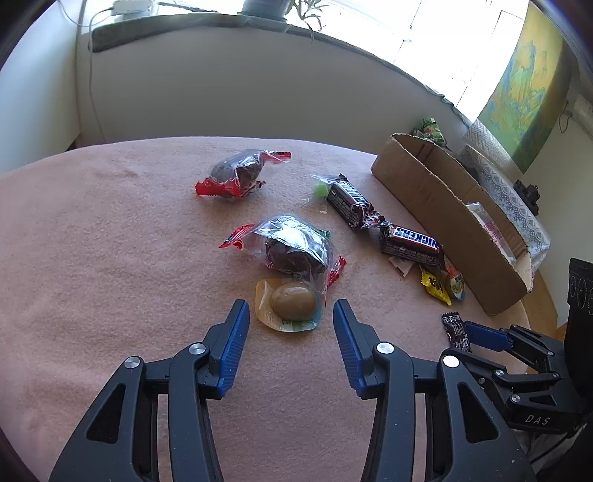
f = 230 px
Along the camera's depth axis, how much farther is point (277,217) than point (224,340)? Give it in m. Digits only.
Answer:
0.066
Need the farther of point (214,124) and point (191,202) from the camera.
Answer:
point (214,124)
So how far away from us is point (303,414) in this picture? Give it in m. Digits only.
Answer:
0.100
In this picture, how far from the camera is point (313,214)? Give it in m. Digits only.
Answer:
0.202
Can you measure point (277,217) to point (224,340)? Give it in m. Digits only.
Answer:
0.088
